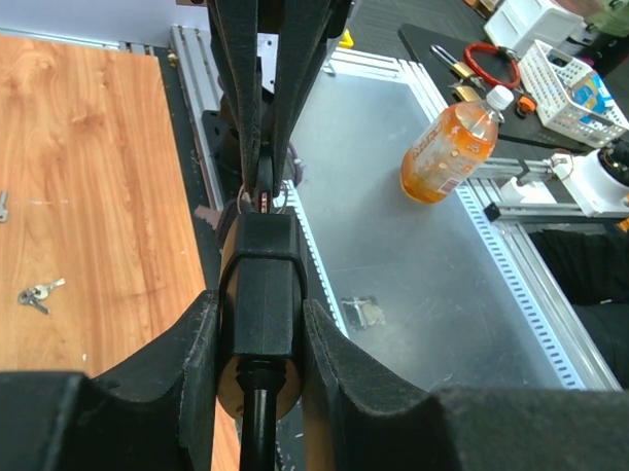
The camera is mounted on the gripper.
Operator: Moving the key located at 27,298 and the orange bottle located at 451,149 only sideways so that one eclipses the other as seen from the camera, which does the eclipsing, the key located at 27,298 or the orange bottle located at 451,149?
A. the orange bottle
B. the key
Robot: B
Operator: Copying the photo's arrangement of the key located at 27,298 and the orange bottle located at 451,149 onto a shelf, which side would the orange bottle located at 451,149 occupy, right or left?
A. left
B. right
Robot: B
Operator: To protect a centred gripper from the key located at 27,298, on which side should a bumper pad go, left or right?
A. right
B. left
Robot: B
